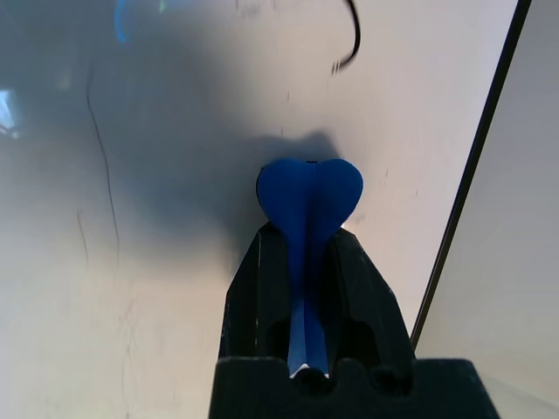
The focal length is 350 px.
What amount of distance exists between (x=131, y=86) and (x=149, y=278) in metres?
0.06

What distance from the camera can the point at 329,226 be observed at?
0.11 meters

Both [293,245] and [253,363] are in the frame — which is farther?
[293,245]

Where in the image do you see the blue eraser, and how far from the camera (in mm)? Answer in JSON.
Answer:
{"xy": [307, 201], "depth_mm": 106}

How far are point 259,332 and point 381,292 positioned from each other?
0.03 metres

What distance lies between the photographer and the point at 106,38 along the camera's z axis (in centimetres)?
8.7

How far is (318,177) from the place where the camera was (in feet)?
0.35

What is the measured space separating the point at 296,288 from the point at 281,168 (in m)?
0.04

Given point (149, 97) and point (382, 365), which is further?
point (149, 97)

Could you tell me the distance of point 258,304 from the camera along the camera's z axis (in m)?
0.08

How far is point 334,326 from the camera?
0.09 metres

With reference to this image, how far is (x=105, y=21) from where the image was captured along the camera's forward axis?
0.09 meters

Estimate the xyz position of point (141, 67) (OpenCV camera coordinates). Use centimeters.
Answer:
(-3.6, -3.9, 9.3)

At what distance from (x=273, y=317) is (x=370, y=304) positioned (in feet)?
0.08

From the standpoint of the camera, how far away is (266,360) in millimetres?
64

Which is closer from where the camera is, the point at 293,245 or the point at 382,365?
the point at 382,365

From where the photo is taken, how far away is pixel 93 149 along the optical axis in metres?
0.10

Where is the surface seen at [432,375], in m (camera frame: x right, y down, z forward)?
(0.029, 0.031, 0.062)
